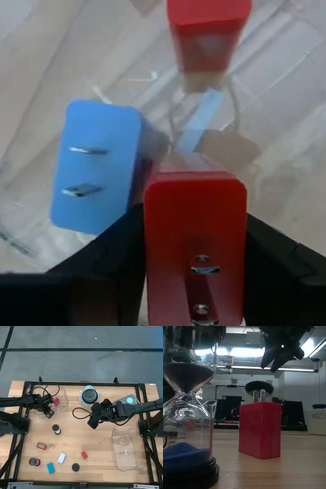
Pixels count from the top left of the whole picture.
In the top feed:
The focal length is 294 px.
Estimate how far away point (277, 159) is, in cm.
14.9
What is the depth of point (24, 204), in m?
0.17
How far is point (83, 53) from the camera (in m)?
0.16
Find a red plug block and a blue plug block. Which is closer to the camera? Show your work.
Red plug block: pixel (194, 237), depth ≈ 7.7 cm
Blue plug block: pixel (95, 177), depth ≈ 9.9 cm
Comparison: 7.7 < 9.9
Answer: red plug block
